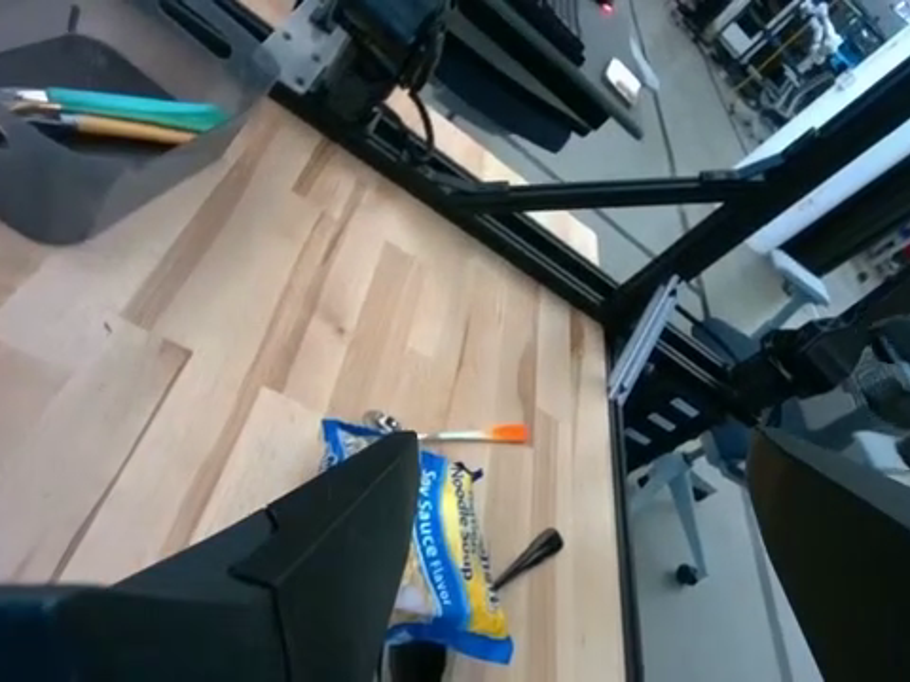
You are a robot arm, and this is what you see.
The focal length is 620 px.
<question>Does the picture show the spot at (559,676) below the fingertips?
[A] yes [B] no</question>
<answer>[A] yes</answer>
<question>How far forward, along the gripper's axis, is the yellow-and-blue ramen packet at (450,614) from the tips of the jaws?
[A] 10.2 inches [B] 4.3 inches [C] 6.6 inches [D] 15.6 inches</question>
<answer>[C] 6.6 inches</answer>
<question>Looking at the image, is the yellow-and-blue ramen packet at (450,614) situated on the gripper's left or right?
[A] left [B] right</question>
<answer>[A] left</answer>
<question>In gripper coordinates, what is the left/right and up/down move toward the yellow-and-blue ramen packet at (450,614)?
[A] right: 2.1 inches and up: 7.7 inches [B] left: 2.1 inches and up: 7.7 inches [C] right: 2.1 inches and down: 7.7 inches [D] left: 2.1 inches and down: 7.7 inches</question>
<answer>[D] left: 2.1 inches and down: 7.7 inches</answer>
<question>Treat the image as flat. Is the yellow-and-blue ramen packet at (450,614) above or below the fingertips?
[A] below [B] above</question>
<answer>[A] below</answer>
